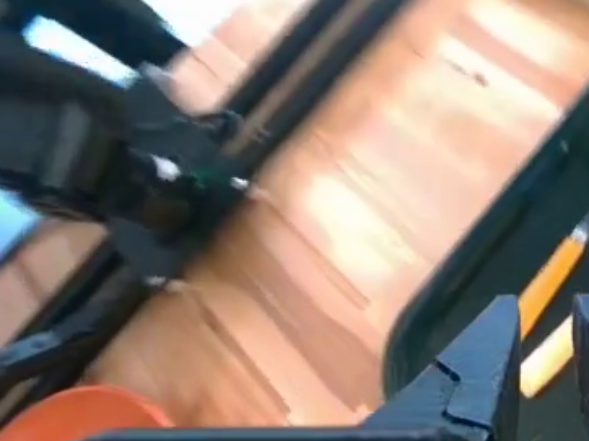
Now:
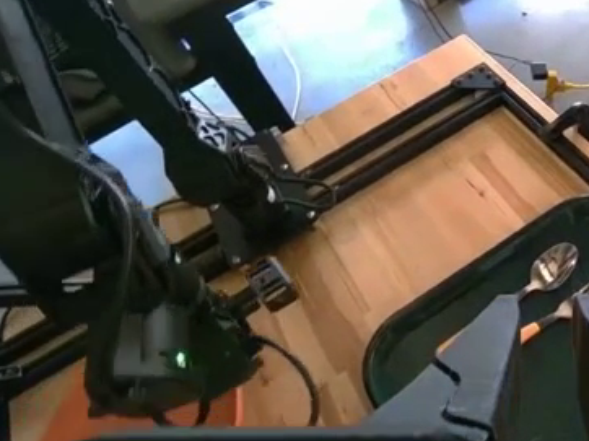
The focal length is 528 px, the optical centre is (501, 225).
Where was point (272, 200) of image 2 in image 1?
[173, 179]
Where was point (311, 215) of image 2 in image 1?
[238, 183]
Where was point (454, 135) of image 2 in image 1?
[412, 1]
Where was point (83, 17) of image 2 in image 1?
moved
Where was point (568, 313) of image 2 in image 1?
out of view
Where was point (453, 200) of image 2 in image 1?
[441, 102]
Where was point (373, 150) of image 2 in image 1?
[300, 59]
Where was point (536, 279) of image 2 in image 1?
out of view
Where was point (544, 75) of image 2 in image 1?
out of view
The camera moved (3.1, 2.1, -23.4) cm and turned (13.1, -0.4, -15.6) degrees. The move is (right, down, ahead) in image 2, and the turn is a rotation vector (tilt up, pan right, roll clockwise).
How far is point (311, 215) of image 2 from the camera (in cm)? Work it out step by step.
Same point in image 1: (238, 183)
Lens distortion: small
Corrected for the turn = (238, 183) rotated by (-13.1, 0.4, 15.6) degrees = (249, 234)
Disparity in x = 249 - 311 = -62 px
Pixels from centre = 249 - 501 = -252 px
Depth = (focal length × move right - pixels from centre × move ahead) / disparity = (528 × 3.1 - (-252) × (-23.4)) / (-62) = (1636.8 - 5896.8) / (-62) = -4260 / (-62) = 68.7 cm
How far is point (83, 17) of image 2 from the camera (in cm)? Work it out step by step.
Same point in image 1: it moved, so can't triangulate
Estimated depth ≈ 43.7 cm
